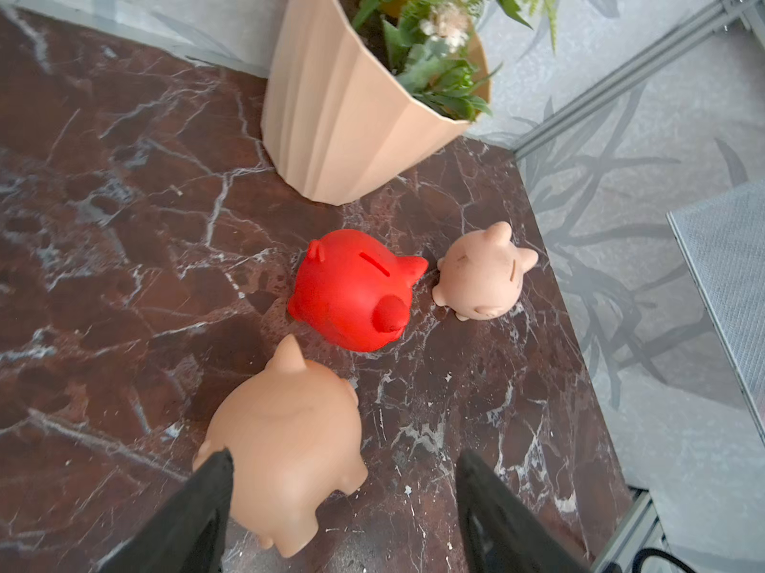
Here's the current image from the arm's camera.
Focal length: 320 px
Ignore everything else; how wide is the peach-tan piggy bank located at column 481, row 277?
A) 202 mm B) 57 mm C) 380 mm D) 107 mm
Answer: D
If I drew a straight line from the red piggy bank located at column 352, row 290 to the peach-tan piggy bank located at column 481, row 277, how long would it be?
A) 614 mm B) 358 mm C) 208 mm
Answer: C
